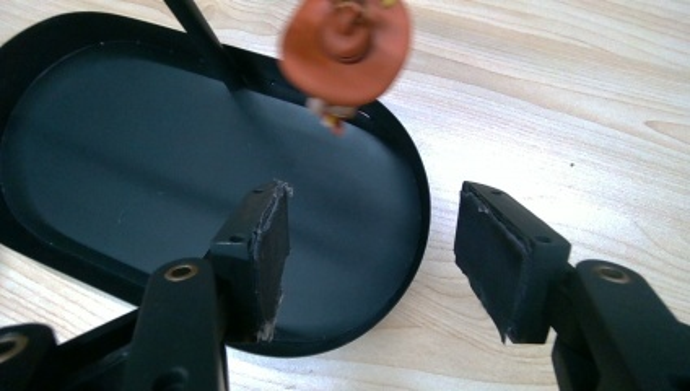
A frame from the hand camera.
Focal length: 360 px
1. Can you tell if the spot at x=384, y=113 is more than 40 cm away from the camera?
No.
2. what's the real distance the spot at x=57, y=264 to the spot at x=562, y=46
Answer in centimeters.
33.3 cm.
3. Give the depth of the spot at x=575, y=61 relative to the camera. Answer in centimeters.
22.2 cm.
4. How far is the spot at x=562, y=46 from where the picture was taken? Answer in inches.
8.8 in.
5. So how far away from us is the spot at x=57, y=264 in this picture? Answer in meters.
0.201 m.
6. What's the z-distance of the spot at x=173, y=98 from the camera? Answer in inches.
9.4 in.
